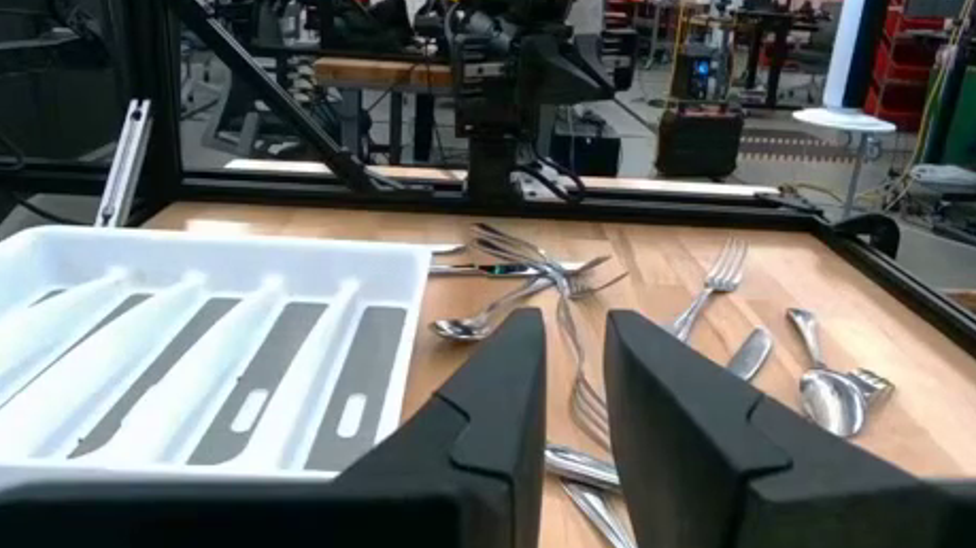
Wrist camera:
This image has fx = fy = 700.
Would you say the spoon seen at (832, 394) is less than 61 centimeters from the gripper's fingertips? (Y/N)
Y
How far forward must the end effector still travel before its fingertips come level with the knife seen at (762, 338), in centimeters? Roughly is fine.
Something like 35 centimeters.
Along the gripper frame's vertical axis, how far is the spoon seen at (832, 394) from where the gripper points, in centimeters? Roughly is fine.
The TCP, moving up or down in the tool frame to center on the spoon seen at (832, 394), needs to go 19 centimeters down.
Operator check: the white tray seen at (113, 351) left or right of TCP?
For the white tray seen at (113, 351), it's left.
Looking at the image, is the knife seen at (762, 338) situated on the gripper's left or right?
Right, no doubt.
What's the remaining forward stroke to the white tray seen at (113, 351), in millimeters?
Estimated 260 millimeters.
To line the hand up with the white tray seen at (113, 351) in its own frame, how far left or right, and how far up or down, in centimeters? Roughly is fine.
The gripper should go 24 centimeters left and 15 centimeters down.
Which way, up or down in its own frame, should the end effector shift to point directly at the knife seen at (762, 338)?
In the gripper's frame, the vertical direction toward the knife seen at (762, 338) is down.
